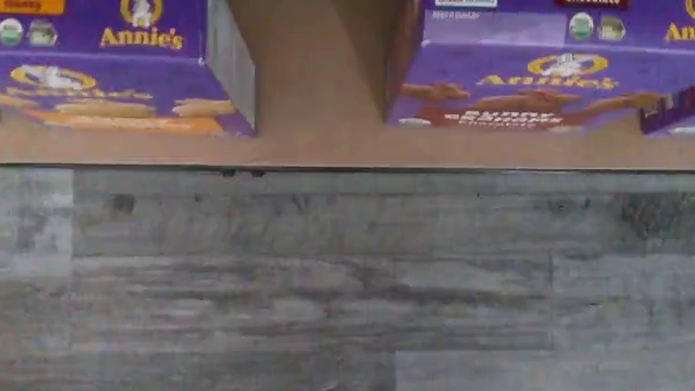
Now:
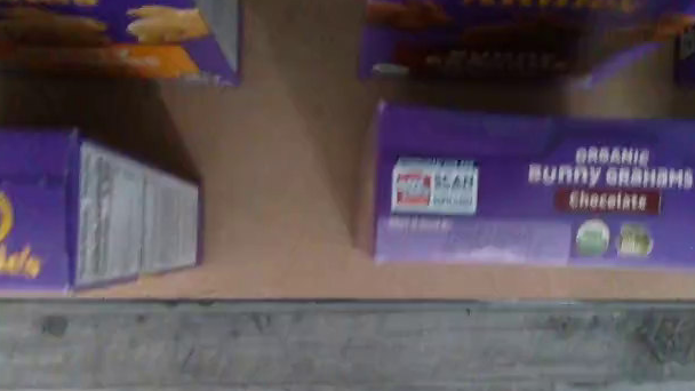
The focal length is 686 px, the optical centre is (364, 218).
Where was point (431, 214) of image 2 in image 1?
[464, 7]
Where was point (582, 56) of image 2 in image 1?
out of view
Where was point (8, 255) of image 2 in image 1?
[159, 33]
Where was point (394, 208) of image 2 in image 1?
[437, 3]
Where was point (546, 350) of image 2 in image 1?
[545, 228]
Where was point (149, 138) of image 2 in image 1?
hidden
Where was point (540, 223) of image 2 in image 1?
[543, 14]
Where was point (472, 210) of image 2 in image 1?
[494, 4]
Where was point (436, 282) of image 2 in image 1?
[452, 154]
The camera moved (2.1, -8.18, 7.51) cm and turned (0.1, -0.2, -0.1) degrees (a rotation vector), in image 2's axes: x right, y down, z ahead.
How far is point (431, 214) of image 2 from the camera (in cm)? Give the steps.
In image 1: (464, 7)
Lens distortion: small
Corrected for the turn = (464, 7) rotated by (-0.1, 0.2, 0.1) degrees = (467, 8)
Shift in y = 8 - 214 = -206 px
Pixels from centre = 8 - 218 = -210 px
Depth = (focal length * move down - pixels from centre * move ahead) / shift = (686 * (-8.18) - (-210) * 7.51) / (-206) = (-5611.48 - (-1577.1)) / (-206) = -4034.38 / (-206) = 19.6 cm
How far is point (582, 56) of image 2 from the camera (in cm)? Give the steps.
In image 1: out of view, so can't triangulate
Estimated depth ≈ 33.9 cm
